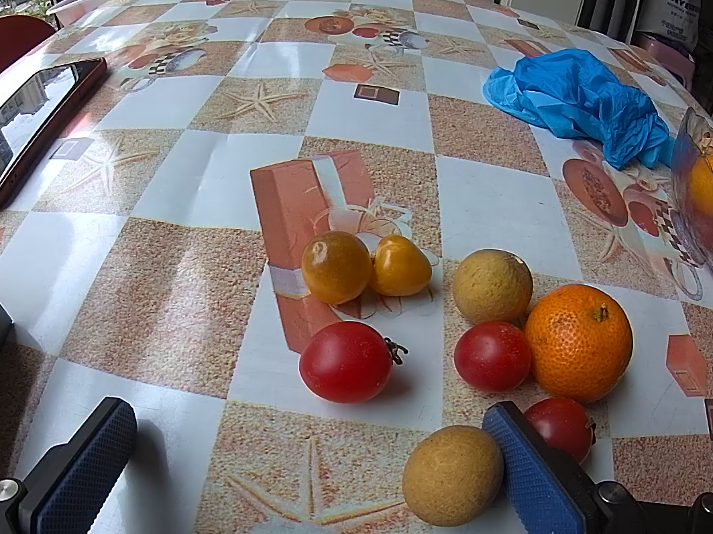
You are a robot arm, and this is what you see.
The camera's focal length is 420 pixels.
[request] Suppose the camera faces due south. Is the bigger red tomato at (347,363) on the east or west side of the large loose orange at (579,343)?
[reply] East
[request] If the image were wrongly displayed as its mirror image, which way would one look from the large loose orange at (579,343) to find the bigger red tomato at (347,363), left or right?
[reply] Right
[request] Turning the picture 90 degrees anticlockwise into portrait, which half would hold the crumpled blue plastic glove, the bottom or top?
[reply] Top
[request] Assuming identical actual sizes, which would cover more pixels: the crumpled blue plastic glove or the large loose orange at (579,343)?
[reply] The large loose orange
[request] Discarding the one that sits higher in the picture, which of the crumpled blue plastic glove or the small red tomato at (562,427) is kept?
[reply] The small red tomato
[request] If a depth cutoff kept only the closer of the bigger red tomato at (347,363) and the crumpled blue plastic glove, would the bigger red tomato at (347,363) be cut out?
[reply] No
